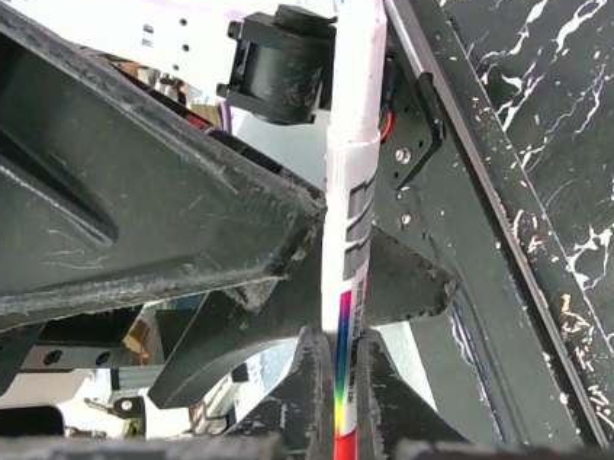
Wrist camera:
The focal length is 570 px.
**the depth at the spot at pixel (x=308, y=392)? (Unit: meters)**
It's 0.098 m away.

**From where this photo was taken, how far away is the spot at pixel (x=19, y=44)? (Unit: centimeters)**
10.4 cm from the camera.

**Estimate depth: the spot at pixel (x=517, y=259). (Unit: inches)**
Close to 15.0 in.

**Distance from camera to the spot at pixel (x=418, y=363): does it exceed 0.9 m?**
no

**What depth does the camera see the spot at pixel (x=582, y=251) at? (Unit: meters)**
Close to 0.332 m.

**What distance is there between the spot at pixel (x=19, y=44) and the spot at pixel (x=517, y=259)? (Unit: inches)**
The distance is about 13.5 in.

